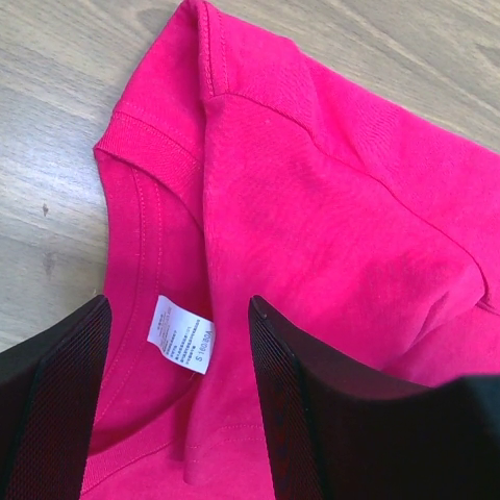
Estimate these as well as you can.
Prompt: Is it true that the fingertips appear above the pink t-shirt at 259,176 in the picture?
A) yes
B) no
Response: B

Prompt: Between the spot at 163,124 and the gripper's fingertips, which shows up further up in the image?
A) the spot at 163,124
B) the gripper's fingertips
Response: A

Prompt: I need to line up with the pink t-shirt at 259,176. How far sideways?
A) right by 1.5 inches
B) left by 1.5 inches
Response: A

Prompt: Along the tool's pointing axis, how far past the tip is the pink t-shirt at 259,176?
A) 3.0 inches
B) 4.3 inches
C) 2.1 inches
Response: A

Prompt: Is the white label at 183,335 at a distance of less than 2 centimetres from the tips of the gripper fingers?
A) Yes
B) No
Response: B

